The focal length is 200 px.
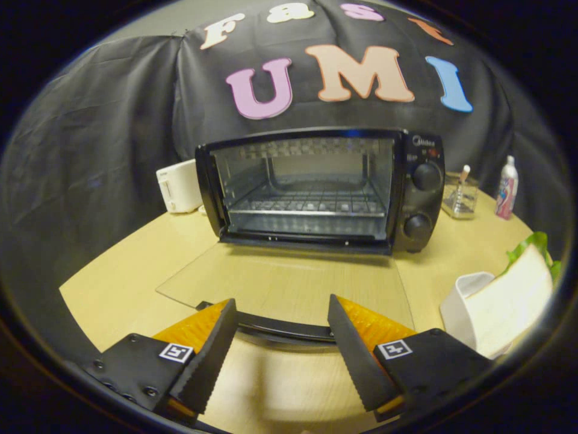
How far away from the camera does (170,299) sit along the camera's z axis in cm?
21.6

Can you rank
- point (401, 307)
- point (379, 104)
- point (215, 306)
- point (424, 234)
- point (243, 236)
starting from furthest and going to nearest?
point (379, 104)
point (243, 236)
point (424, 234)
point (401, 307)
point (215, 306)

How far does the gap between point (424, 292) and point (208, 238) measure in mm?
391

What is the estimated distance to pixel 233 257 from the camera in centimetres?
29.9

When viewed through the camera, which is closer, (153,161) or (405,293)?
(405,293)

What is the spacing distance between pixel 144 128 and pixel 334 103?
80.8 cm

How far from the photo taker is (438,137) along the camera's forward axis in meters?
0.16

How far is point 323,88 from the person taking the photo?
55.1 cm

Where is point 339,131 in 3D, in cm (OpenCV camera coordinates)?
(5.9, -11.4, 20.5)

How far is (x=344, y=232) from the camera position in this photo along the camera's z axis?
27.9 centimetres

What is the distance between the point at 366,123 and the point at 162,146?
0.89 m

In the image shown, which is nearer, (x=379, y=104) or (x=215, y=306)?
(x=215, y=306)

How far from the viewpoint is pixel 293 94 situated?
598 mm

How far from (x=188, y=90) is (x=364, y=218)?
1.01 m

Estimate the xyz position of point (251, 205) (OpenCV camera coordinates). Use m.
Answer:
(-0.065, -0.024, 0.340)

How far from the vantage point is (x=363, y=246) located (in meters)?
0.25

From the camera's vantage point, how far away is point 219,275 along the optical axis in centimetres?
26.2

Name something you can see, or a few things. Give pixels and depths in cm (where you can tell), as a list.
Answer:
- small holder (459,199)
- door handle (282,329): 12.4 cm
- box-like appliance (180,186): 50.7 cm
- sandwich (510,295)
- container (459,301)
- wire rack (312,205)
